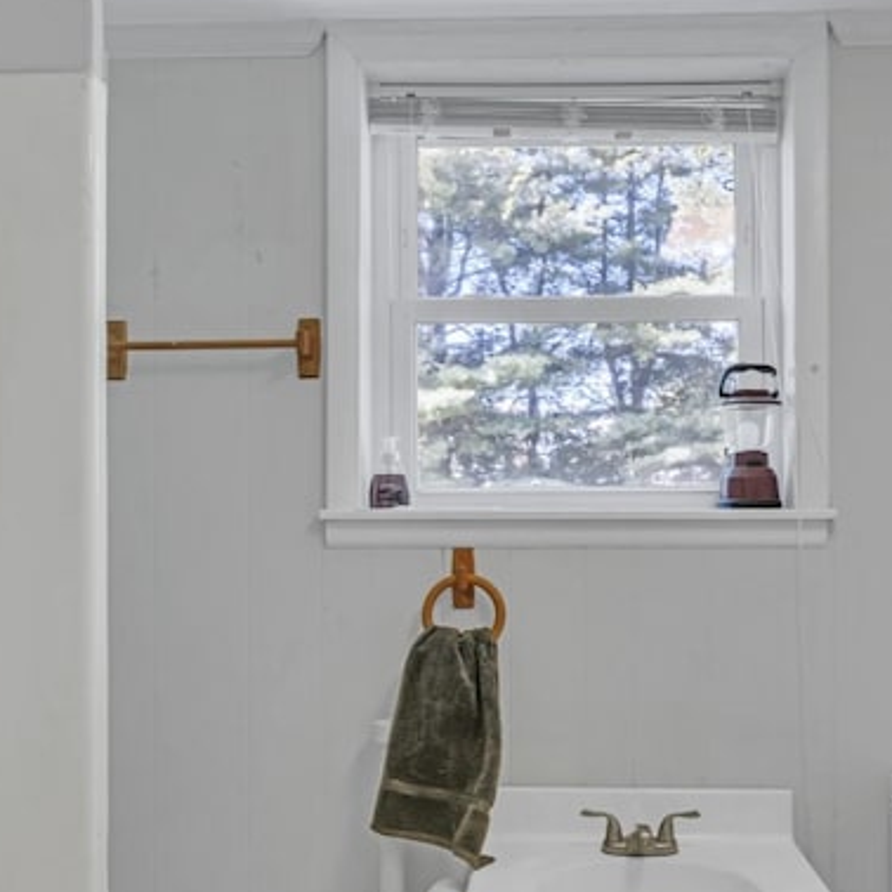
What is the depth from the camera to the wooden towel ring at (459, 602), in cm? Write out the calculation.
Edges: (421, 607), (506, 607)
True span across the line of sight ≈ 15.9 cm
Span in pixels = 506 - 421 = 85 px
Focal length ≈ 1310 px
Depth = focal length · true span / span in pixels = 1310 · 15.9 / 85 = 245.0 cm
